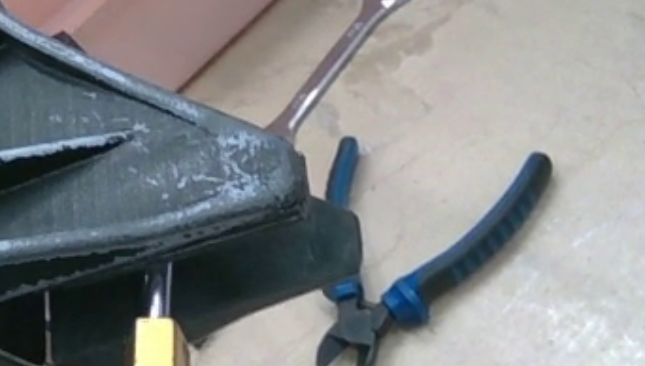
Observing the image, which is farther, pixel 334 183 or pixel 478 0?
pixel 478 0

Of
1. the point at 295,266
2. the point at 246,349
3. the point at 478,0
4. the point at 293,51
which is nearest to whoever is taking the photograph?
the point at 295,266

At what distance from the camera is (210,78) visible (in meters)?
0.591

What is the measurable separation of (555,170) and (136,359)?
34.6 cm

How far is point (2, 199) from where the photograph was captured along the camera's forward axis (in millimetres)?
156

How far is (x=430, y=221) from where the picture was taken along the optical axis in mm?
450

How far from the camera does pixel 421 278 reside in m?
0.406

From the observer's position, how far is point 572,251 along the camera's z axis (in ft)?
1.347

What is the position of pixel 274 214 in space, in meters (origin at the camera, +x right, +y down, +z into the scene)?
(-0.009, 0.005, 0.142)

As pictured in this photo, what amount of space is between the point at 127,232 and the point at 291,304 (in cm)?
31.2

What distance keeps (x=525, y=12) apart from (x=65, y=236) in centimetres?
42.3

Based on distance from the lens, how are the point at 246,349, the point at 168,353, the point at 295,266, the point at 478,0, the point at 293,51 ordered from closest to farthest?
the point at 168,353
the point at 295,266
the point at 246,349
the point at 478,0
the point at 293,51

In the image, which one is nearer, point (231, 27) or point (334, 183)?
point (334, 183)

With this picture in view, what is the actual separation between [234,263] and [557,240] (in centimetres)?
27.9

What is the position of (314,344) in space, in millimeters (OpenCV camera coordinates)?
(-5, 84, 428)

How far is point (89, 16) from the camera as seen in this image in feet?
1.652

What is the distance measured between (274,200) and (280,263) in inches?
1.22

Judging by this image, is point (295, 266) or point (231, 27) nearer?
point (295, 266)

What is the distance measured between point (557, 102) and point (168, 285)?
35.3 cm

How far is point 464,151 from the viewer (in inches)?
18.51

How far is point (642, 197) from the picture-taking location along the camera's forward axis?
0.416 metres

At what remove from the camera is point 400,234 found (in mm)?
451

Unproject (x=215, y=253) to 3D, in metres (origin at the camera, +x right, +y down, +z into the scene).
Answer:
(-0.023, 0.015, 0.170)
